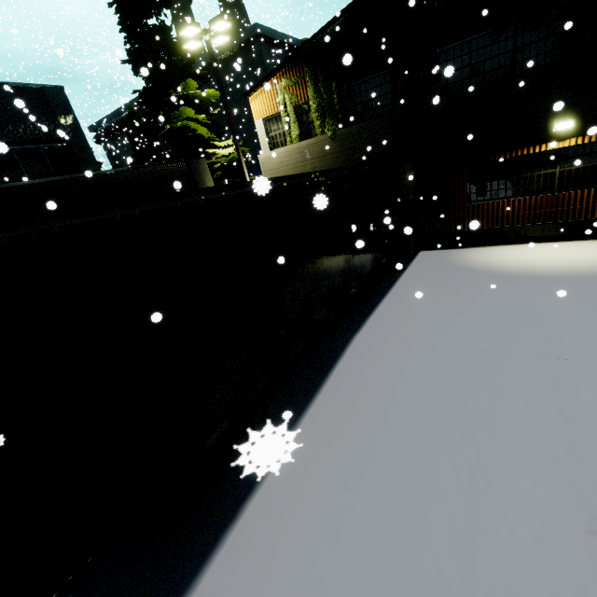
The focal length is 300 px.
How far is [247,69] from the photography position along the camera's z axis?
29312 mm

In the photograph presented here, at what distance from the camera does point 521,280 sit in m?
8.54

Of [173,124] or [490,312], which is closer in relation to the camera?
[490,312]

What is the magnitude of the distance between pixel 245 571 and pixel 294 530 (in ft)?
2.18

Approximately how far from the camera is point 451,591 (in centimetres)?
288

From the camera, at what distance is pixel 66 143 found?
1530cm

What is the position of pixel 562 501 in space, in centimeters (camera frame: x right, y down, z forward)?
(294, 225, 331)

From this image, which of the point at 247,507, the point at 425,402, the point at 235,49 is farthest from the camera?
the point at 235,49

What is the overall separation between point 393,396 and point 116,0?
63.6 feet

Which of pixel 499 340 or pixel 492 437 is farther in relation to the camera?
pixel 499 340

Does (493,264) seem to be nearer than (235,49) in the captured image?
Yes

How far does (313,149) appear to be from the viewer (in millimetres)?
13906

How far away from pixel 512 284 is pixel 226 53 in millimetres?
33615

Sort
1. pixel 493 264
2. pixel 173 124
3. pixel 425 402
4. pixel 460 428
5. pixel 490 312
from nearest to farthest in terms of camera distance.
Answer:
pixel 460 428
pixel 425 402
pixel 490 312
pixel 493 264
pixel 173 124

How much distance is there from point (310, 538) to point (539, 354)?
4.94 m

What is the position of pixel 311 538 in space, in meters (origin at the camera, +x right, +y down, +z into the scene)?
(0.15, 2.87, 3.56)

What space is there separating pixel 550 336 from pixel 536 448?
9.53ft

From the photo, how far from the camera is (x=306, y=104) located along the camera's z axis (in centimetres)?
1333

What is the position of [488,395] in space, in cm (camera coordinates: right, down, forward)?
(307, 156, 482)

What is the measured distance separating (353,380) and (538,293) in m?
5.61

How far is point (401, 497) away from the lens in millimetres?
3736

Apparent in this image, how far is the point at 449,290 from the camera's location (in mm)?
8820

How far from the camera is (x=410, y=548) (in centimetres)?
324
